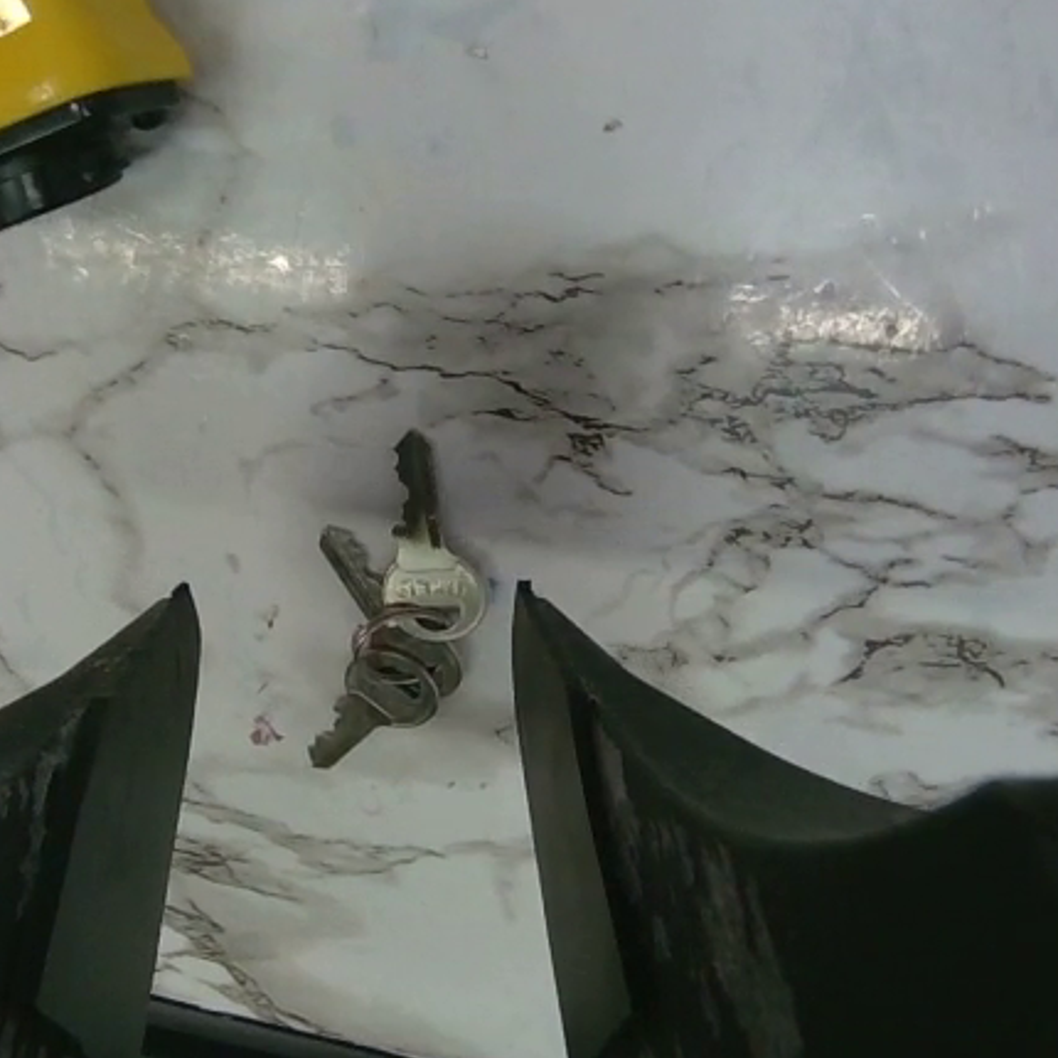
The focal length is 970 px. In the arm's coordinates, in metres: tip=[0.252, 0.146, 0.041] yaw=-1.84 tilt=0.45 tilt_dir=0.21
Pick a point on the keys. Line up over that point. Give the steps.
Keys: pixel (375, 611)
Where the gripper would land: (393, 532)
Offset right in the image ≈ -0.004 m
Offset up in the image ≈ -0.018 m
Image right, in the arm's axes = (cos(yaw), sin(yaw)) = (cos(-1.84), sin(-1.84)) = (-0.266, -0.964)
Image up, in the arm's axes = (-sin(yaw), cos(yaw)) = (0.964, -0.266)
Move = offset right · image right + offset up · image up = -0.004 · (-0.266, -0.964) + (-0.018) · (0.964, -0.266) = (-0.016, 0.009) m
New position = tip + move = (0.252, 0.146) + (-0.016, 0.009) = (0.236, 0.155) m
Distance to move = √((-0.016)² + 0.009²) = 0.018 m
Already lined up (within 0.02 m)? 0.018 < 0.02, so yes
